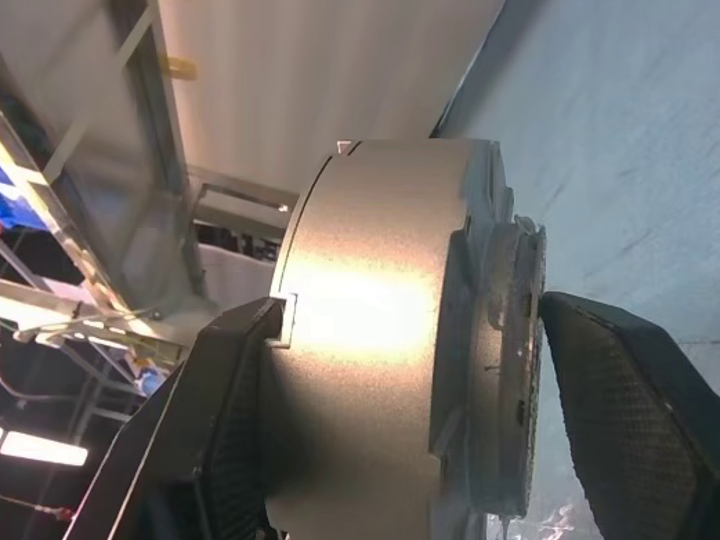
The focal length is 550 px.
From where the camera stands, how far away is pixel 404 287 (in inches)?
3.29

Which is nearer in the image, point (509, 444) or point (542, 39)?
point (509, 444)

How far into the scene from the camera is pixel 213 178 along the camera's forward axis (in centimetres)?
99.6

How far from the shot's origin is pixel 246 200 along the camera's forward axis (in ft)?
3.456

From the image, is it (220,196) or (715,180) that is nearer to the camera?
(715,180)

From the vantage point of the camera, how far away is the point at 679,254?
21.4 cm

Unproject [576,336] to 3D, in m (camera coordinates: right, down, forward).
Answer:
(0.036, 0.011, 0.092)

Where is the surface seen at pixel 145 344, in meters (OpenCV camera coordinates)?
(-0.383, 0.134, 0.970)

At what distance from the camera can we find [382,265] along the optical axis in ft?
0.286

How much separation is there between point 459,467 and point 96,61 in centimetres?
59.2

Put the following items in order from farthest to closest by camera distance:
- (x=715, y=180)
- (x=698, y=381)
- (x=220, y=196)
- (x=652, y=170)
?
(x=220, y=196), (x=652, y=170), (x=715, y=180), (x=698, y=381)

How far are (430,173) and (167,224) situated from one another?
970 mm

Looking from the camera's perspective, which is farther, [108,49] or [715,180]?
[108,49]

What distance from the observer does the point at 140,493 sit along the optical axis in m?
0.061

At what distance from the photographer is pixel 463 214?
0.289 ft

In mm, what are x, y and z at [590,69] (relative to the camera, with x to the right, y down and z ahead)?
(144, -125, 337)

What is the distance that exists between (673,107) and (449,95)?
56.3 cm

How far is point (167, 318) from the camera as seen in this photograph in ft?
3.128

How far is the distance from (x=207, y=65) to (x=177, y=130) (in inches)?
4.96

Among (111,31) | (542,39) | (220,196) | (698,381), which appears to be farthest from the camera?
(220,196)

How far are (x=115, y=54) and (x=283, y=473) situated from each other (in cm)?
63.1

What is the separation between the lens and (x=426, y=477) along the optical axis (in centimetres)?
7.8

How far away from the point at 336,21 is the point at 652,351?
71.0 centimetres
